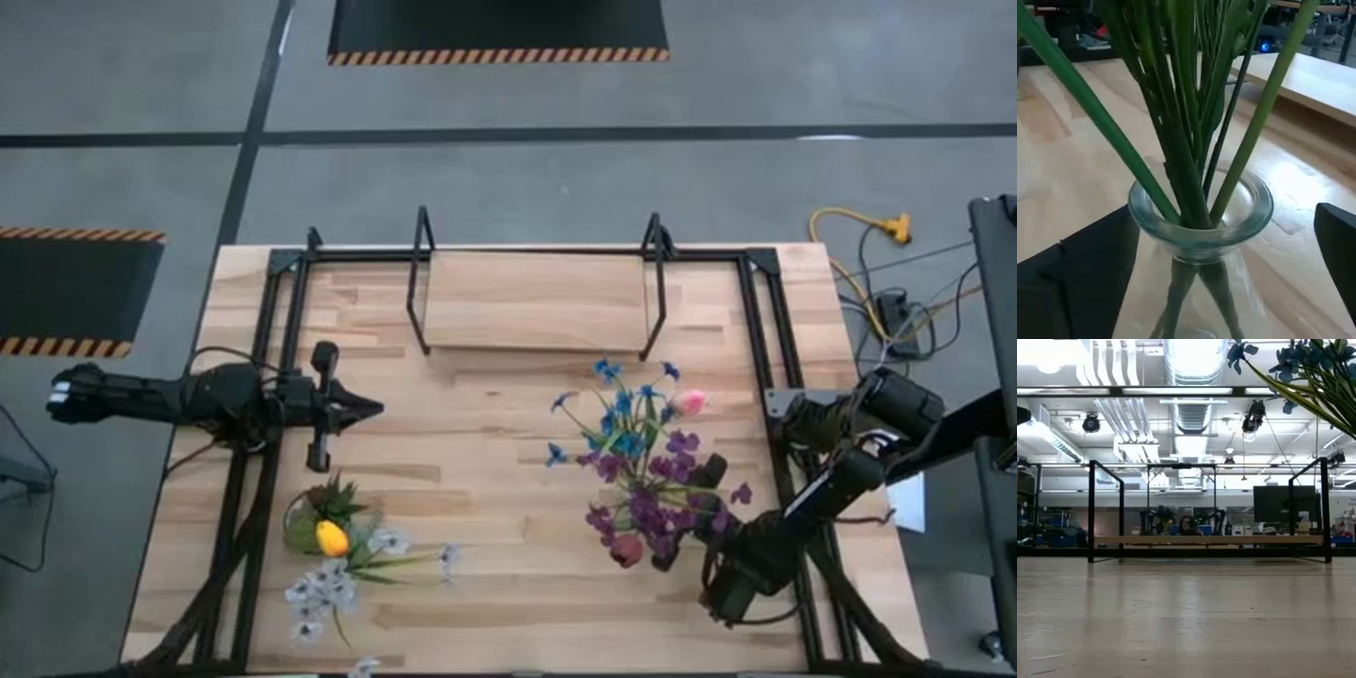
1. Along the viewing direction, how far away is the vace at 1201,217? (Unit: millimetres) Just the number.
91
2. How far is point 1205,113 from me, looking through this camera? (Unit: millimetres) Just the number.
88
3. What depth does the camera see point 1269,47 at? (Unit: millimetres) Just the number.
3480
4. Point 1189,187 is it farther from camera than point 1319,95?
No
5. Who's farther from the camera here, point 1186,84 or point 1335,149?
point 1335,149
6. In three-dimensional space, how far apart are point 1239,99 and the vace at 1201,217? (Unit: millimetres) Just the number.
404
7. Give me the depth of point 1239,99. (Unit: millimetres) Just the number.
467
